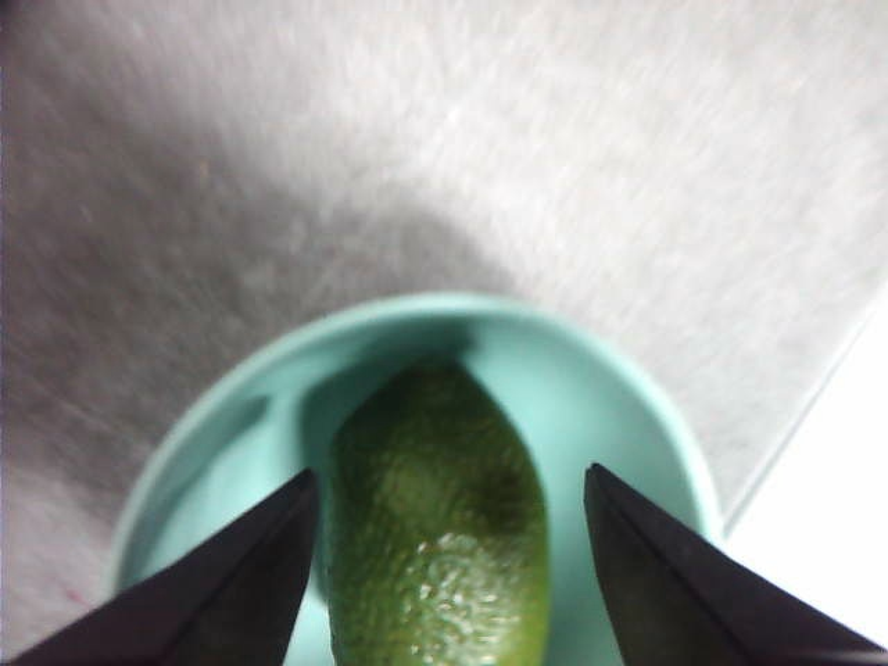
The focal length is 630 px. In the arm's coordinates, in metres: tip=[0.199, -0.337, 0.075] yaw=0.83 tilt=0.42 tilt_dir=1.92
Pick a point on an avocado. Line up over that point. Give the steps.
Avocado: at (434, 533)
Going straight down, the gripper lands at: (459, 484)
Offset right in the image ≈ -0.005 m
Offset up in the image ≈ -0.009 m
Image right, in the arm's axes = (cos(yaw), sin(yaw)) = (cos(0.83), sin(0.83)) = (0.675, 0.738)
Image up, in the arm's axes = (-sin(yaw), cos(yaw)) = (-0.738, 0.675)
Move = offset right · image right + offset up · image up = -0.005 · (0.675, 0.738) + (-0.009) · (-0.738, 0.675) = (0.003, -0.010) m
Target = tip + move = (0.199, -0.337) + (0.003, -0.010) = (0.202, -0.347) m
Distance to move = √(0.003² + (-0.010)²) = 0.010 m
Lined up before the move (within 0.02 m)? 0.010 < 0.02, so yes
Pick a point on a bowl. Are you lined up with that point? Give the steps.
Bowl: at (611, 418)
Going straight down, the gripper lands at: (459, 484)
Offset right in the image ≈ 0.047 m
Offset up in the image ≈ 0.008 m
Image right, in the arm's axes = (cos(yaw), sin(yaw)) = (cos(0.83), sin(0.83)) = (0.675, 0.738)
Image up, in the arm's axes = (-sin(yaw), cos(yaw)) = (-0.738, 0.675)
Move = offset right · image right + offset up · image up = 0.047 · (0.675, 0.738) + 0.008 · (-0.738, 0.675) = (0.026, 0.040) m
Target = tip + move = (0.199, -0.337) + (0.026, 0.040) = (0.225, -0.297) m
Distance to move = √(0.026² + 0.040²) = 0.048 m
Lined up (within 0.02 m)? 0.048 ≥ 0.02, so no
